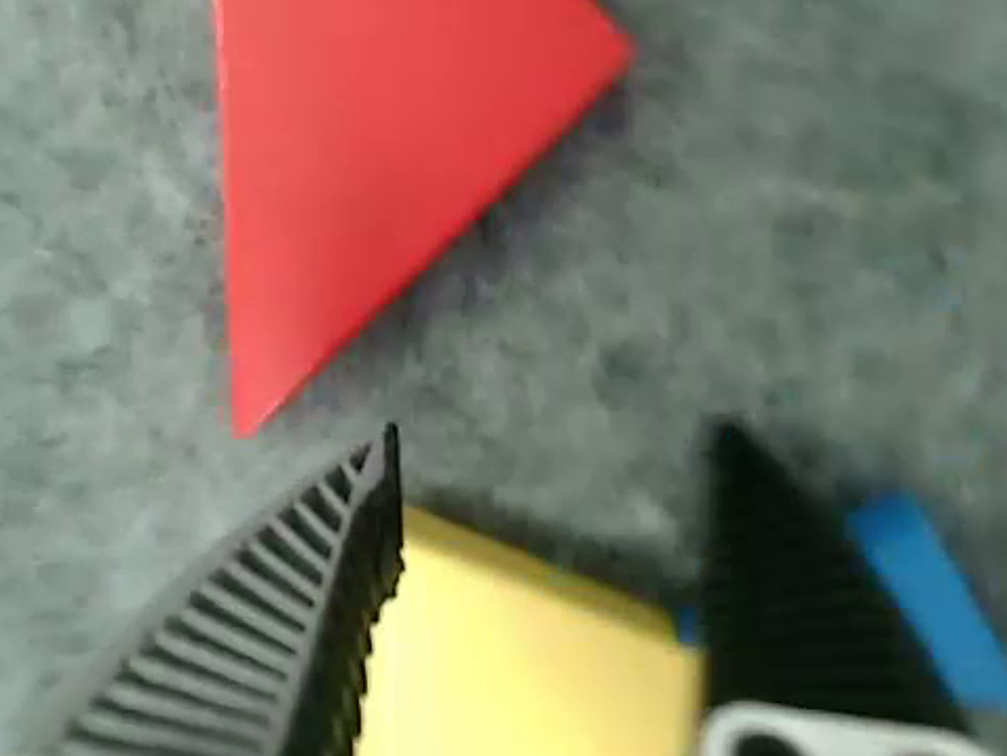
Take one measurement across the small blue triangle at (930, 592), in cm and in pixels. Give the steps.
True span ≈ 2.9 cm
Edge pixels: (871, 497), (1003, 710)
Span in the image = √((1003 − 871)² + (710 − 497)²) = 251 px
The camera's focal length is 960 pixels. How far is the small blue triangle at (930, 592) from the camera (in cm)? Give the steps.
Distance = focal length × true span ÷ span in the image = 960 × 2.9 ÷ 251 = 11.1 cm
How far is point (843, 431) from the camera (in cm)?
11.7
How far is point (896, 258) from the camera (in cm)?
11.2
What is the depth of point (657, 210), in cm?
11.1
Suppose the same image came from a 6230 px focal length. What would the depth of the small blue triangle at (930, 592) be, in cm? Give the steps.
Distance = focal length × true span ÷ span in the image = 6230 × 2.9 ÷ 251 = 72.0 cm
